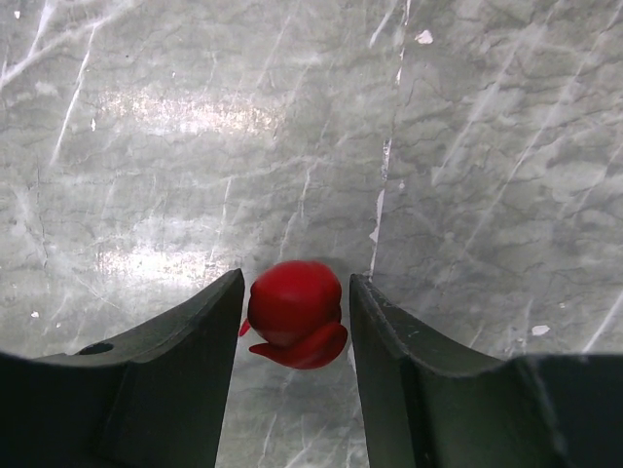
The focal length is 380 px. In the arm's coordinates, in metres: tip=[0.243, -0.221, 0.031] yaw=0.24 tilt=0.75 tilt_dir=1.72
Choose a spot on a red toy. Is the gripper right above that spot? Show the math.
Red toy: at (295, 312)
Where the gripper would land: (295, 281)
Error right in the image ≈ -0.002 m
Error up in the image ≈ -0.003 m
Image right, in the arm's axes = (cos(yaw), sin(yaw)) = (cos(0.24), sin(0.24)) = (0.971, 0.238)
Image up, in the arm's axes = (-sin(yaw), cos(yaw)) = (-0.238, 0.971)
Move = error right × image right + error up × image up = -0.002 × (0.971, 0.238) + (-0.003) × (-0.238, 0.971) = (-0.001, -0.003) m
Target = tip + move = (0.243, -0.221) + (-0.001, -0.003) = (0.242, -0.224) m
Distance to move = √((-0.001)² + (-0.003)²) = 0.003 m
Lined up (within 0.02 m)? 0.003 < 0.02, so yes
